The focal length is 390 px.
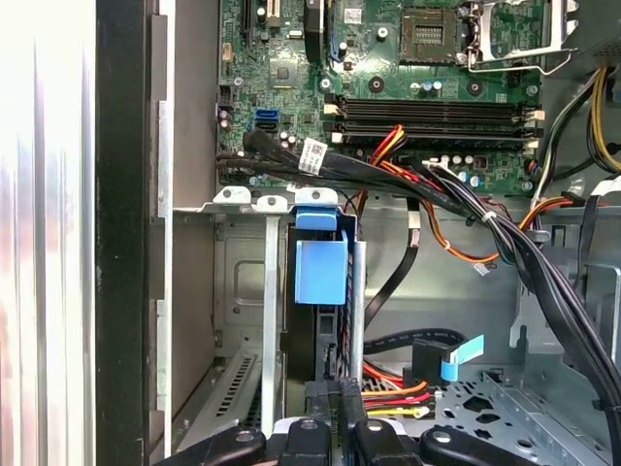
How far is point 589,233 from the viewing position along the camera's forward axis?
0.222 m

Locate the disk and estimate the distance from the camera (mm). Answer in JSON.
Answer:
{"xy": [320, 273], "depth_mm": 158}

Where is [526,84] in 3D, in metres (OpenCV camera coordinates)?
(0.165, -0.115, 0.289)

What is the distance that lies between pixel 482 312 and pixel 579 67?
7.77 inches

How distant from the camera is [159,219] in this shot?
0.147m

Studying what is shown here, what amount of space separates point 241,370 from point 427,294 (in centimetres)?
15.9

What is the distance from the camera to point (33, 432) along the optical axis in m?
0.331

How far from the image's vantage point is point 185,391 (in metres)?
0.228

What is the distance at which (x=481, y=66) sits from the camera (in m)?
0.286

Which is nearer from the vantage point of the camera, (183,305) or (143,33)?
(143,33)

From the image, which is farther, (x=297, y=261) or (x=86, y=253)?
(x=86, y=253)

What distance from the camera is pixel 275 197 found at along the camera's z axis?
0.517 ft

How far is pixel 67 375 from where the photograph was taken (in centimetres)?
32.6

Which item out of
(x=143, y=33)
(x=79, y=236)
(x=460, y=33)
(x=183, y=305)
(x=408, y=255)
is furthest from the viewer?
(x=79, y=236)

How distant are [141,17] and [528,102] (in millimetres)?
273

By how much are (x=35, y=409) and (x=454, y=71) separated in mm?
444

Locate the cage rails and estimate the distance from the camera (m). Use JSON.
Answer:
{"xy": [271, 293], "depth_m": 0.162}

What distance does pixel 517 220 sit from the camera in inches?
11.70

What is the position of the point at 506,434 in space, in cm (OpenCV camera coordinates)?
(12.1, 12.0, 23.3)
